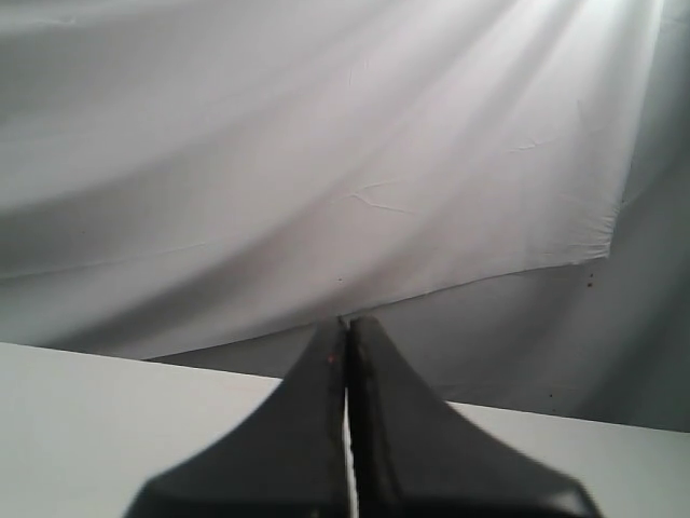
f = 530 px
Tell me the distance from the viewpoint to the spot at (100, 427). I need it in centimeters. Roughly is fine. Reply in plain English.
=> Seen from the camera, the spot at (100, 427) lies at a depth of 56 centimeters.
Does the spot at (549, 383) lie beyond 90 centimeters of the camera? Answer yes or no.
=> Yes
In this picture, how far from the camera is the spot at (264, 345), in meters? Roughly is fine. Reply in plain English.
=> The estimated depth of the spot at (264, 345) from the camera is 1.01 meters.
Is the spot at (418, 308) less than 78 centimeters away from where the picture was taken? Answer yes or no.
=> No
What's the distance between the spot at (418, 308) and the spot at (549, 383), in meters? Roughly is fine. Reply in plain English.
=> From the spot at (418, 308) to the spot at (549, 383) it is 0.35 meters.
